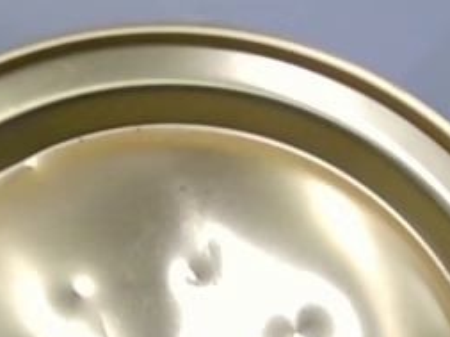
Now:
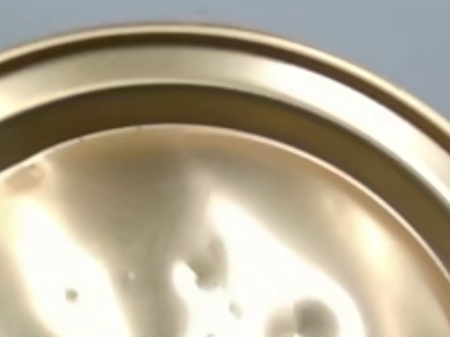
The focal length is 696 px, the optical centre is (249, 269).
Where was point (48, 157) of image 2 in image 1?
moved
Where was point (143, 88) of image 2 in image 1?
moved
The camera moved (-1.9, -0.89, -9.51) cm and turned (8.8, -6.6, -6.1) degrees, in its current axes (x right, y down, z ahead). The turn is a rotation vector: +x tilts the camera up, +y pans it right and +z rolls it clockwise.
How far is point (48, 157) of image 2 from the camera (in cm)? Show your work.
Same point in image 1: it moved, so can't triangulate
Depth by eye ≈ 14.7 cm
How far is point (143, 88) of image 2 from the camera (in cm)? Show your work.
Same point in image 1: it moved, so can't triangulate
Depth by eye ≈ 14.3 cm
